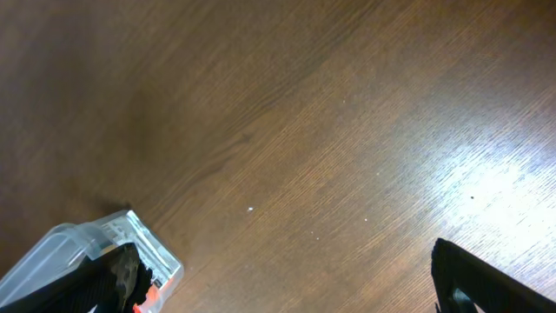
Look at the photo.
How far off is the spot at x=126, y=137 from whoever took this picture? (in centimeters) 34.4 cm
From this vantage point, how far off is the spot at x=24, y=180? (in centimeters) 36.5 cm
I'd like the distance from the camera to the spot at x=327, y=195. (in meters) 0.326 m
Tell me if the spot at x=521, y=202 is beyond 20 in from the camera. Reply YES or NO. NO
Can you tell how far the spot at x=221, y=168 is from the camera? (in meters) 0.336 m
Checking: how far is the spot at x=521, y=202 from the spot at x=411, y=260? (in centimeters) 13.4 cm
